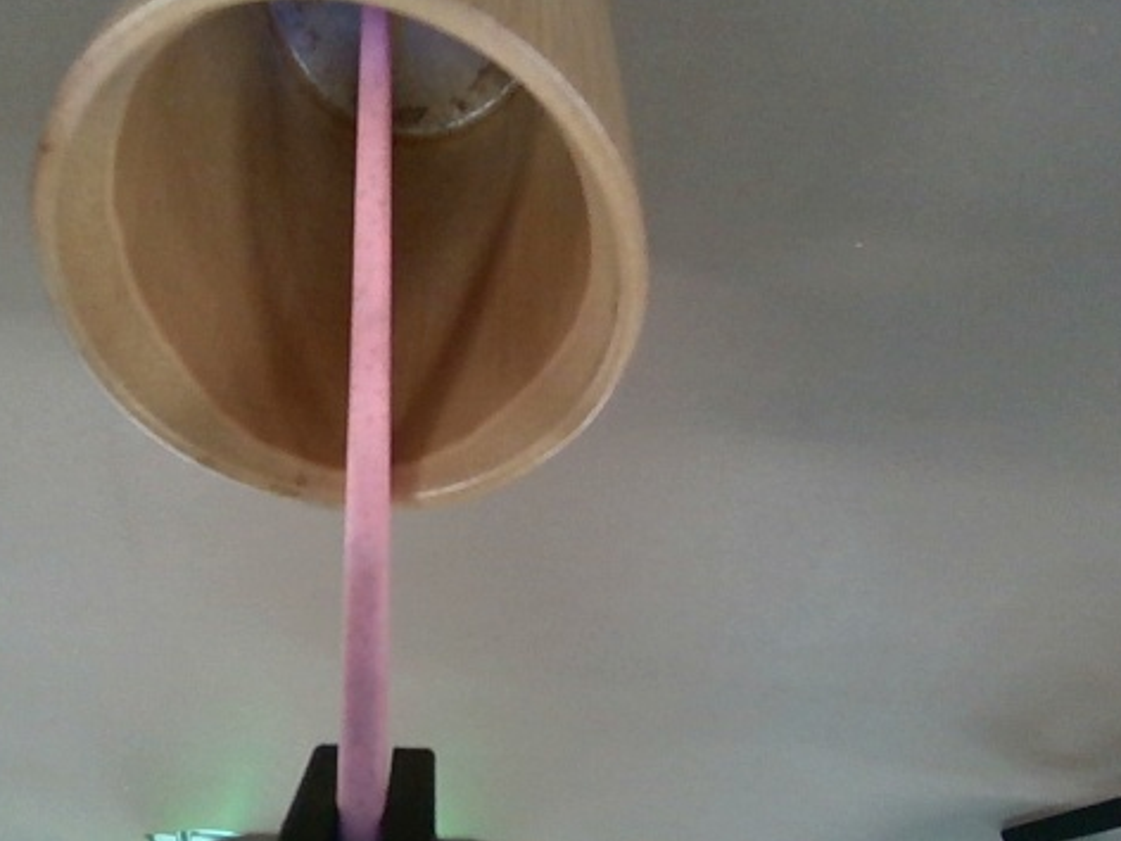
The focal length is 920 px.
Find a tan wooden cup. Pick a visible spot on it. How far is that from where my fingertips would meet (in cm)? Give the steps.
Where the fingertips would meet: at (375, 801), depth ≈ 16.4 cm
Tan wooden cup: at (195, 155), depth ≈ 15.3 cm
Ahead = object depth - fingertip depth = 15.3 - 16.4 = -1.1 cm
Right of the fingertips ≈ -2.9 cm
Down from the fingertips ≈ -11.2 cm
Total distance = √(ahead² + right² + down²) = √((-1.1)² + (-2.9)² + (-11.2)²) = 11.6 cm
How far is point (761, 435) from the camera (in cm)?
30.4
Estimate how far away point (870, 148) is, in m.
0.23
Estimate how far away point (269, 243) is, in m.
0.17
